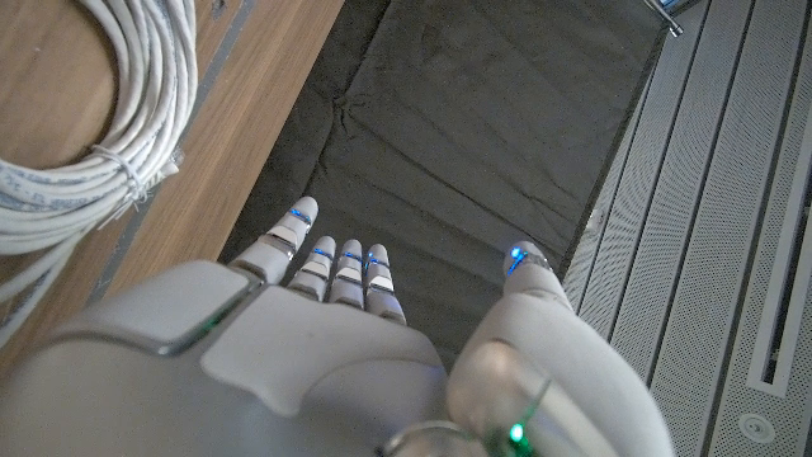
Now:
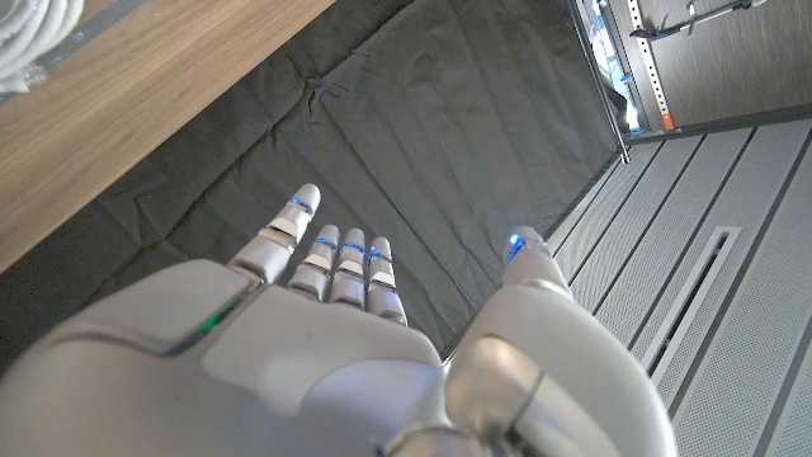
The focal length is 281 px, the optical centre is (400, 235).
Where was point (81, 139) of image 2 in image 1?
[198, 216]
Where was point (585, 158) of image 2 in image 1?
[628, 51]
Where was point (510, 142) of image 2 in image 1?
[540, 72]
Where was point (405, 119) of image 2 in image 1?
[430, 98]
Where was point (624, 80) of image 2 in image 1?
out of view
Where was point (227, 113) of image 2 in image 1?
[280, 161]
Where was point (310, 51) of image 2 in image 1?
[328, 74]
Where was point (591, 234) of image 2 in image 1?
[659, 133]
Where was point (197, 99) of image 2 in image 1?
[260, 154]
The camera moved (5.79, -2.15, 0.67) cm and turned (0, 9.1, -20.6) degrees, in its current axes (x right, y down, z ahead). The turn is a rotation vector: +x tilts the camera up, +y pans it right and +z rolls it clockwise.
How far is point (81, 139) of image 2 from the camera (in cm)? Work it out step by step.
Match in image 1: (198, 216)
Lens distortion: small
With the camera's turn undone = (198, 216) rotated by (0, -9.1, 20.6) degrees = (146, 125)
Shift in x = 146 - 81 = 65 px
Pixels from centre = 146 - 400 = -254 px
Depth = (focal length * move right - pixels from centre * move ahead) / shift = (281 * 5.79 - (-254) * 0.67) / 65 = (1626.99 - (-170.18)) / 65 = 1797.17 / 65 = 27.6 cm
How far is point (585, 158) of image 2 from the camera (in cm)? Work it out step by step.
Match in image 1: (628, 51)
Lens distortion: small, but non-square pixels can throw off triangulation
Estimated depth ≈ 96.7 cm
